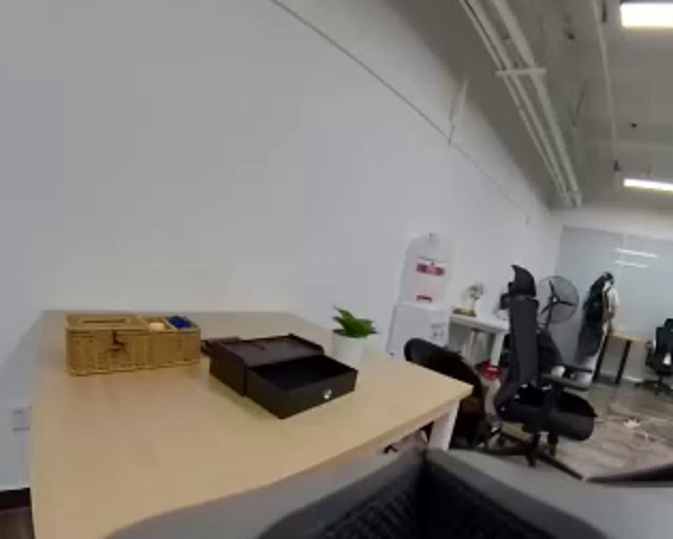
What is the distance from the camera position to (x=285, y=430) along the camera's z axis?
1.796ft

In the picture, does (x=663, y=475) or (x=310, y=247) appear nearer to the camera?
(x=663, y=475)

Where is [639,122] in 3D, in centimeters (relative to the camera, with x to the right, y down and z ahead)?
(362.3, -197.7, 273.9)

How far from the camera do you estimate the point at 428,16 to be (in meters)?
1.921

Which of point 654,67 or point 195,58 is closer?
point 195,58

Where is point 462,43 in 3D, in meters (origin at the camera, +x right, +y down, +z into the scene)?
(0.929, -1.873, 2.223)

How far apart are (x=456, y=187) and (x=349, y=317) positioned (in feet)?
6.365

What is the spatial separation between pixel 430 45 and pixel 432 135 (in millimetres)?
655

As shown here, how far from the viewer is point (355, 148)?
173.1 centimetres

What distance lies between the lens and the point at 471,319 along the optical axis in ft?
7.756

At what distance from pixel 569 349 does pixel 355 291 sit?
11.621 ft

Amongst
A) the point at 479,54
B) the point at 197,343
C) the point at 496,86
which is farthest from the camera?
the point at 496,86

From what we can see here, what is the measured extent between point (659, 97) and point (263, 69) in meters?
3.966

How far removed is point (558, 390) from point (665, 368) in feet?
11.161

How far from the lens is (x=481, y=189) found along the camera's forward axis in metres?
2.697

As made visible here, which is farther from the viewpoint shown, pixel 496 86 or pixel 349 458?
pixel 496 86

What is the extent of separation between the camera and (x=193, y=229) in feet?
4.157

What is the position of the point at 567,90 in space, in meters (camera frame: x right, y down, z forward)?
(2.480, -2.123, 2.823)

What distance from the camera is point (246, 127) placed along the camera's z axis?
52.70 inches

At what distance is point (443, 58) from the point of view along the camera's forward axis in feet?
6.889

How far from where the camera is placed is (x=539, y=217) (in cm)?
393.9

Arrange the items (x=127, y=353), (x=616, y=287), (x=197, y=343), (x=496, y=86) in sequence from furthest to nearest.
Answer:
(x=616, y=287), (x=496, y=86), (x=197, y=343), (x=127, y=353)

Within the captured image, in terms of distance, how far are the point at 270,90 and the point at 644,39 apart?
3251 millimetres
